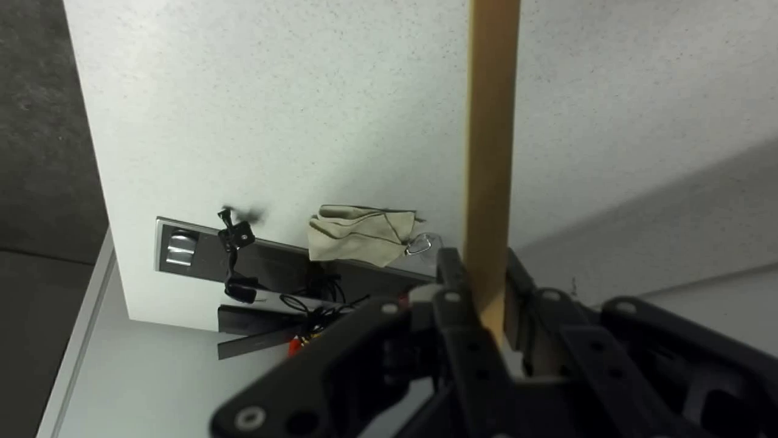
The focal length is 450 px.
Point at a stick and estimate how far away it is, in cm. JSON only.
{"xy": [491, 140], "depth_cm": 13.0}
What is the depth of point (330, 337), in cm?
10.9
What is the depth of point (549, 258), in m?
0.667
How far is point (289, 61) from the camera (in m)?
0.361
